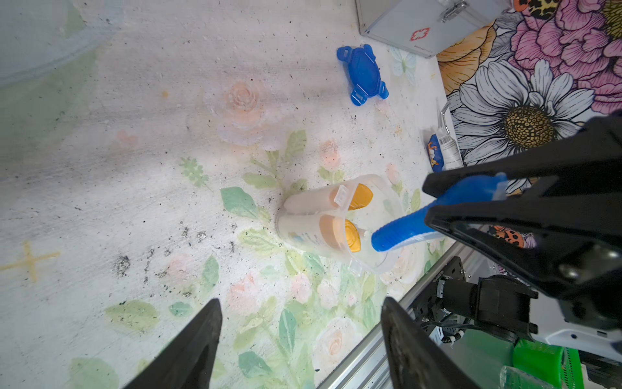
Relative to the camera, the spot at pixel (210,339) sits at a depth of 84 millimeters.
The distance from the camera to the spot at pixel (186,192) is 239 millimeters.
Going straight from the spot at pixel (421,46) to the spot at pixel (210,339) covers 621 millimeters.
